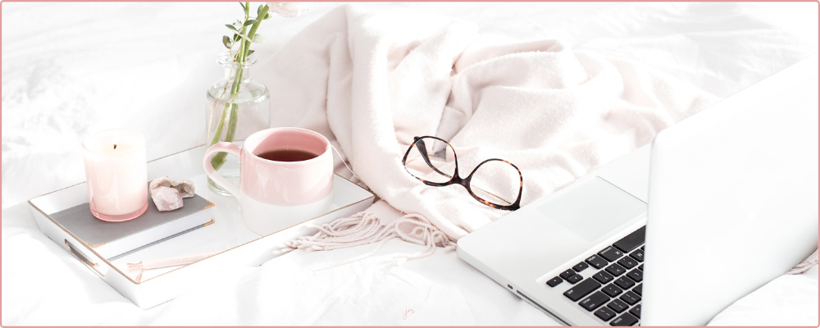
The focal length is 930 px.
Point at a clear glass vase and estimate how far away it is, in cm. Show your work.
Pixel: (234, 113)
Endpoints: (221, 193), (248, 56)
Apparent size = sqrt((248 - 221)**2 + (193 - 56)**2) = 140 px
Physical size ~ 15.4 cm
Distance from the camera = focal length * physical size / apparent size = 930 * 15.4 / 140 = 102.3 cm
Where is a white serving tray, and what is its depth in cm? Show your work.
Pixel: (189, 242)
Endpoints: (48, 237), (371, 202)
Apparent size = sqrt((371 - 48)**2 + (237 - 202)**2) = 325 px
Physical size ~ 32.7 cm
Distance from the camera = focal length * physical size / apparent size = 930 * 32.7 / 325 = 93.6 cm
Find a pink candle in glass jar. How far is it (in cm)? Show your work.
Pixel: (116, 174)
Endpoints: (112, 129), (120, 220)
Apparent size = sqrt((120 - 112)**2 + (220 - 129)**2) = 91 px
Physical size ~ 9.0 cm
Distance from the camera = focal length * physical size / apparent size = 930 * 9.0 / 91 = 92.0 cm
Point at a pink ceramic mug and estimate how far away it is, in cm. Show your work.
Pixel: (278, 179)
Endpoints: (207, 175), (332, 180)
Apparent size = sqrt((332 - 207)**2 + (180 - 175)**2) = 125 px
Physical size ~ 12.7 cm
Distance from the camera = focal length * physical size / apparent size = 930 * 12.7 / 125 = 94.5 cm
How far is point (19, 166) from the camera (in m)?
1.051
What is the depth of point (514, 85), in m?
1.198
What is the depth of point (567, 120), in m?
1.137
